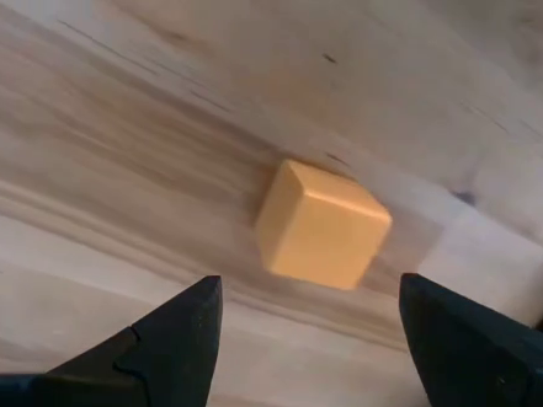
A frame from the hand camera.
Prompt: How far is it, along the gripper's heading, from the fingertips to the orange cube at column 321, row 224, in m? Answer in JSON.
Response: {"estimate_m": 0.014}

